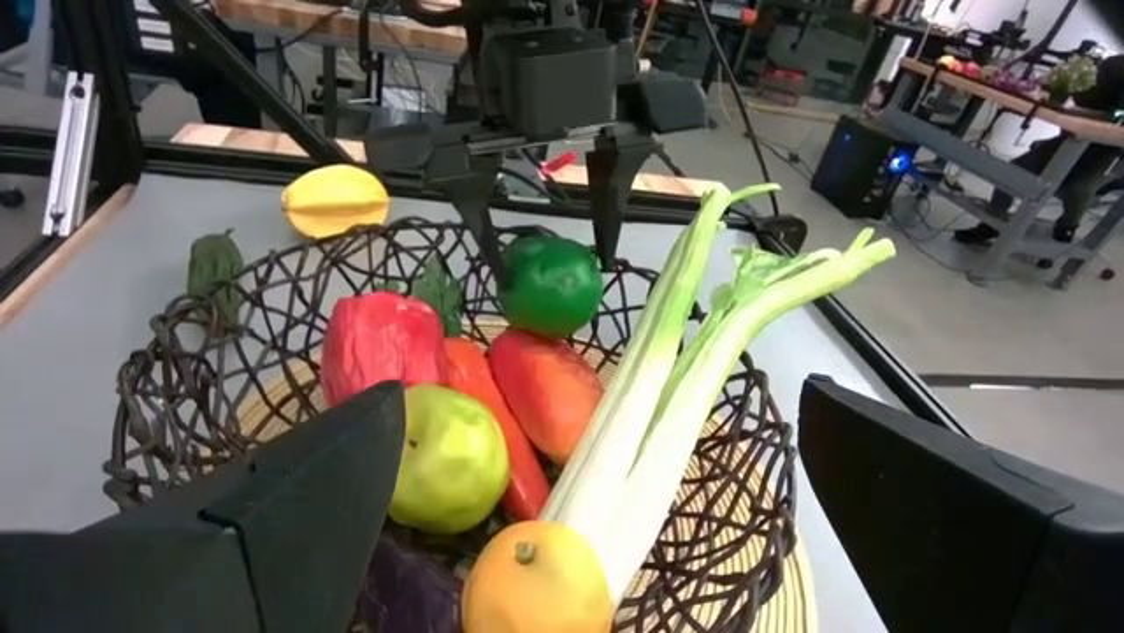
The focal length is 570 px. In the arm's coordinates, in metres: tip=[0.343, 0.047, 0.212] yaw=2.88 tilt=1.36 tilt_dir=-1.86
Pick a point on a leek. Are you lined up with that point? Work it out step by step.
Leek: at (689, 356)
Going straight down, the gripper lands: below the image
Error right in the image ~ 0.081 m
Error up in the image ~ 0.174 m
Image right, in the arm's axes = (cos(yaw), sin(yaw)) = (cos(2.88), sin(2.88)) = (-0.966, 0.259)
Image up, in the arm's axes = (-sin(yaw), cos(yaw)) = (-0.259, -0.966)
Move = error right * image right + error up * image up = 0.081 * (-0.966, 0.259) + 0.174 * (-0.259, -0.966) = (-0.123, -0.147) m
Goal = tip + move = (0.343, 0.047) + (-0.123, -0.147) = (0.220, -0.100) m
Distance to move = sqrt((-0.123)**2 + (-0.147)**2) = 0.192 m
Lined up (within 0.02 m)? 0.192 >= 0.02, so no
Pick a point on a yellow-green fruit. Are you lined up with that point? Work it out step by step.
Yellow-green fruit: at (446, 459)
Going straight down, the gripper lands: below the image
Error right in the image ~ -0.042 m
Error up in the image ~ 0.105 m
Image right, in the arm's axes = (cos(yaw), sin(yaw)) = (cos(2.88), sin(2.88)) = (-0.966, 0.259)
Image up, in the arm's axes = (-sin(yaw), cos(yaw)) = (-0.259, -0.966)
Move = error right * image right + error up * image up = -0.042 * (-0.966, 0.259) + 0.105 * (-0.259, -0.966) = (0.013, -0.112) m
Goal = tip + move = (0.343, 0.047) + (0.013, -0.112) = (0.356, -0.065) m
Distance to move = sqrt(0.013**2 + (-0.112)**2) = 0.113 m
Lined up (within 0.02 m)? 0.113 >= 0.02, so no
